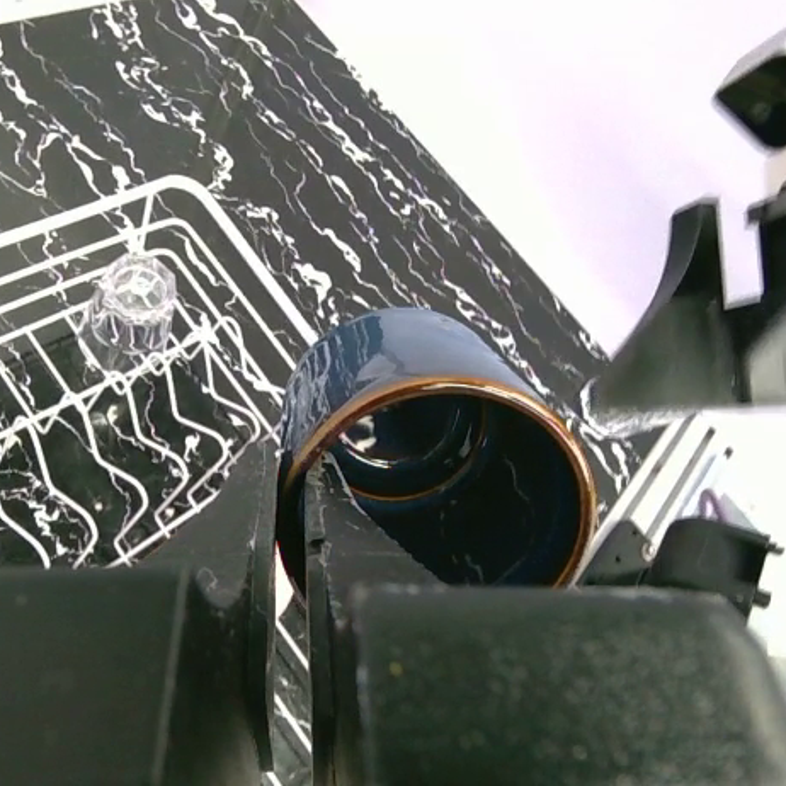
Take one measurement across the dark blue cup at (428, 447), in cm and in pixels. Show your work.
Real size: about 5.7 cm
Edge pixels: (283, 447), (579, 447)
Apparent size = 579 - 283 = 296 px
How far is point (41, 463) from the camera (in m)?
0.447
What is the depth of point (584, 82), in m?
0.655
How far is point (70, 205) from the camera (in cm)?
54.3
